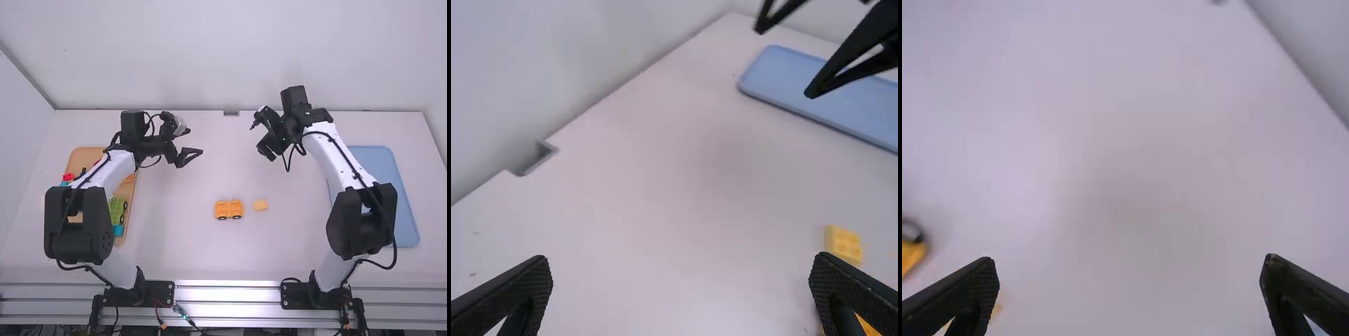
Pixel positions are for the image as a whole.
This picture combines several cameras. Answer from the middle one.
<question>How far would the fingers have to move in a straight line to touch the small yellow block near column 844, row 244?</question>
<answer>11.8 inches</answer>
